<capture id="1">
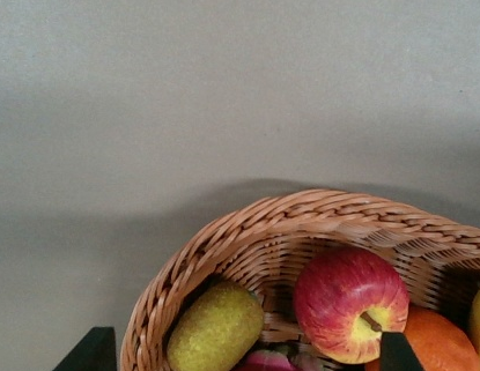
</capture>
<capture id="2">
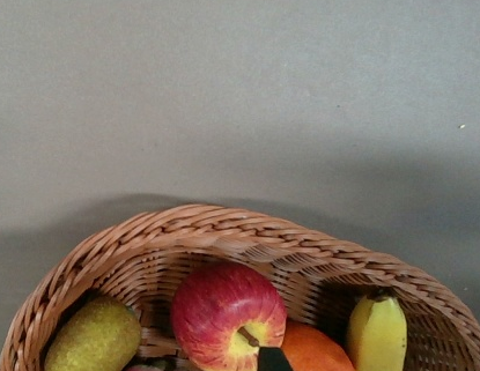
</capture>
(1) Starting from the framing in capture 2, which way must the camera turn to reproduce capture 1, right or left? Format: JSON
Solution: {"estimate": "left"}
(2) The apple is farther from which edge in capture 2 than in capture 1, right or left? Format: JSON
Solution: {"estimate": "right"}
